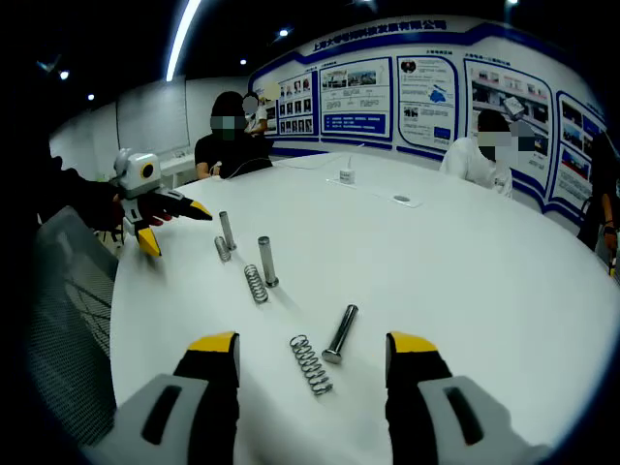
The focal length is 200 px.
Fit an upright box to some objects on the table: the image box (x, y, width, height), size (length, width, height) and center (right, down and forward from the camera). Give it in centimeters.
1. metal pin: [322, 304, 36, 60]; [5.8, 1.3, 1.6]; [2.8, 8.3, 15.3] cm

